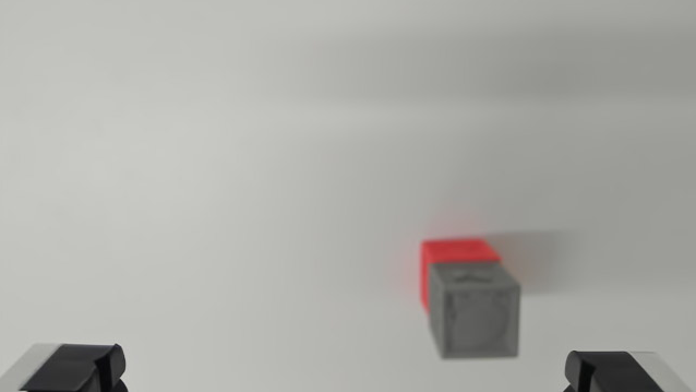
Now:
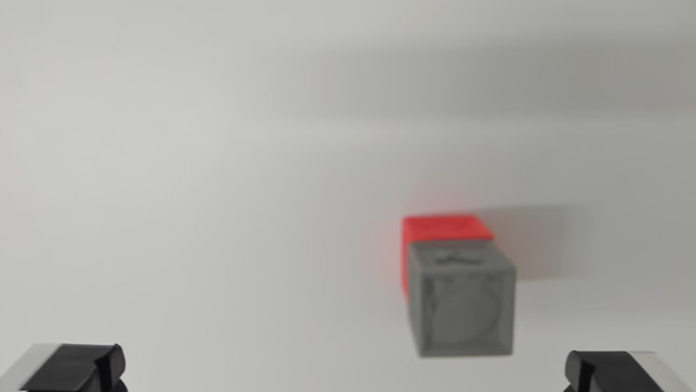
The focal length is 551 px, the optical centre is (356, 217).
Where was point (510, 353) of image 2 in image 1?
[516, 355]
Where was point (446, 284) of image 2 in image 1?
[463, 299]
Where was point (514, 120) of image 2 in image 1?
[515, 158]
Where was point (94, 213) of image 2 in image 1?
[160, 241]
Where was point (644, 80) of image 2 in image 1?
[625, 123]
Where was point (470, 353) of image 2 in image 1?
[484, 355]
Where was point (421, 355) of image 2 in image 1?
[442, 358]
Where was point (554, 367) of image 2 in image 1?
[556, 368]
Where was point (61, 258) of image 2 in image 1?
[132, 280]
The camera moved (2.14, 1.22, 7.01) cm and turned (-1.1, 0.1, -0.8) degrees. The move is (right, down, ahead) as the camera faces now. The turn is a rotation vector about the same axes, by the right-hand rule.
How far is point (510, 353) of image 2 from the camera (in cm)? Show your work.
Match in image 1: (516, 355)
Lens distortion: small
With the camera's turn undone = (516, 355) rotated by (1.1, -0.1, 0.8) degrees = (512, 346)
Parallax in y = 346 − 353 = -7 px, too small to triangulate
Estimated depth ≈ 32.2 cm
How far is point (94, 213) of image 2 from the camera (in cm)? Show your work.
Match in image 1: (160, 241)
Lens distortion: small
With the camera's turn undone = (160, 241) rotated by (1.1, -0.1, 0.8) degrees = (159, 228)
Parallax in x = 159 − 94 = 65 px
Pixels from centre = 159 − 356 = -197 px
Depth = (focal length × move right − pixels from centre × move ahead) / parallax = (551 × 2.14 − (-197) × 7.01) / 65 = (1179.14 − (-1380.97)) / 65 = 2560.11 / 65 = 39.4 cm
